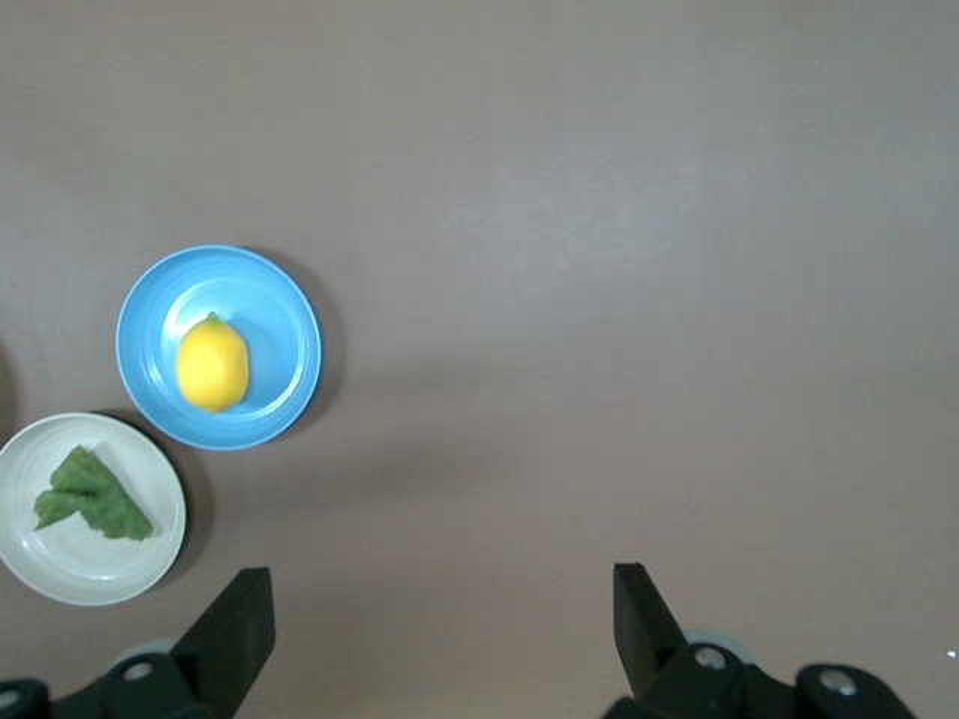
Please estimate how far the lemon lies ahead of the gripper tips along its pointing axis. (in cm) Answer in a sentence.
The lemon lies ahead of the gripper tips, along the gripper axis, by 35.9 centimeters.

In the wrist camera image, what side-to-side and up-down translation aligns the tool tip with the lemon? (in cm) Answer in a sentence.
To line the gripper up with the lemon, it should move 22.6 centimeters to the left and 1.6 centimeters up.

